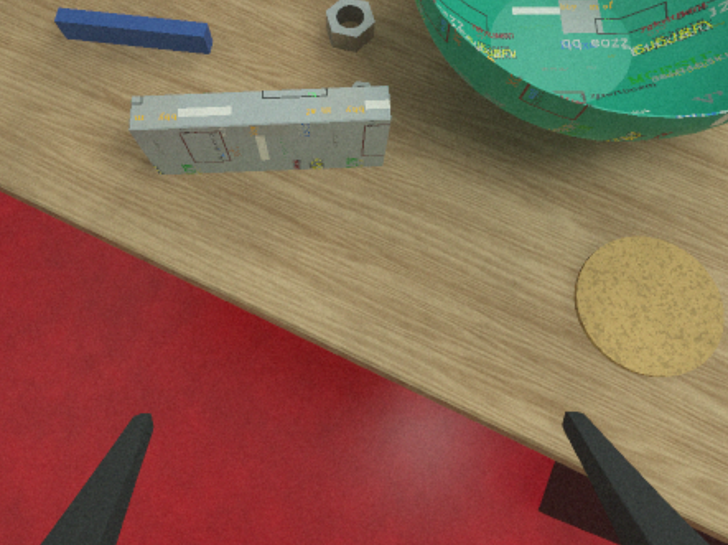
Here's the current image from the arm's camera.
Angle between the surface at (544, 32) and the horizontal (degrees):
0°
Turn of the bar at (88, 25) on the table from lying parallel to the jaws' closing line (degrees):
9°
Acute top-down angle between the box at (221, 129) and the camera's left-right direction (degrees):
3°
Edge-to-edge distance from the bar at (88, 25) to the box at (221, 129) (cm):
7 centimetres
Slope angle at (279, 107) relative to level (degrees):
0°
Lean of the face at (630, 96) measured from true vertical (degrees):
55°
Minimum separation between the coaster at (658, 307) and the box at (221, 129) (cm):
14 centimetres
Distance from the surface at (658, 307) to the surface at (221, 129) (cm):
29 centimetres
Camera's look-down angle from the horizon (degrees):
74°
